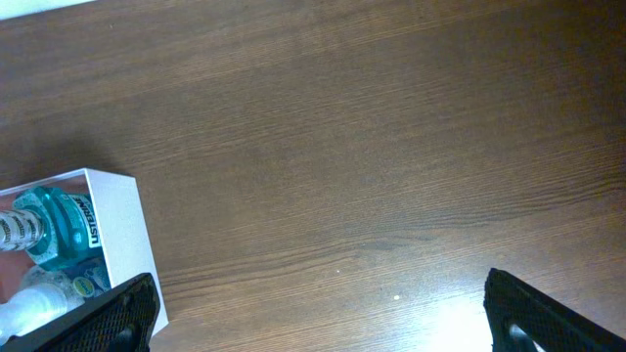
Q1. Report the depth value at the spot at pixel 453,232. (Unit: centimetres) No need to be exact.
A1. ~40 cm.

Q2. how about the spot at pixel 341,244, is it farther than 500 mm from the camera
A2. No.

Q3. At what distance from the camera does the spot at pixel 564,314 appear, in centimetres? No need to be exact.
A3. ~7 cm.

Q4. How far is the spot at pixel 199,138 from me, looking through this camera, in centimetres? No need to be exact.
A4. ~42 cm.

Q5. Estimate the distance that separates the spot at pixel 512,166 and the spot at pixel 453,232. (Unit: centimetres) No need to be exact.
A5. ~12 cm.

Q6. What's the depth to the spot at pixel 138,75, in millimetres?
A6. ~427 mm.

